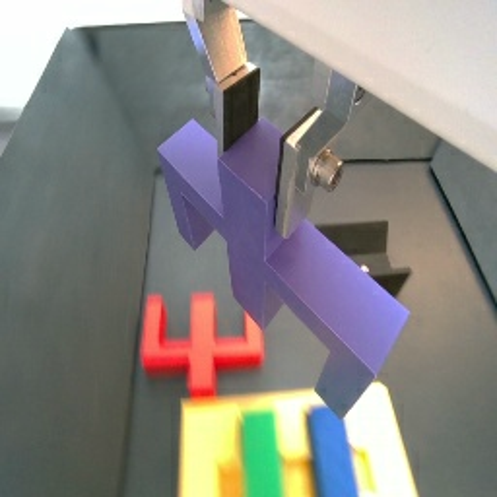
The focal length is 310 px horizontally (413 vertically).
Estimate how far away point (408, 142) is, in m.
0.61
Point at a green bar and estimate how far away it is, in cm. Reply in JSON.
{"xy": [259, 445], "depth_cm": 29.2}
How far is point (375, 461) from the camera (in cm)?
31.0
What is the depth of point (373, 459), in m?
0.31
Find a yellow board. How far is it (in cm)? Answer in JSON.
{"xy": [210, 464], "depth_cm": 30.7}
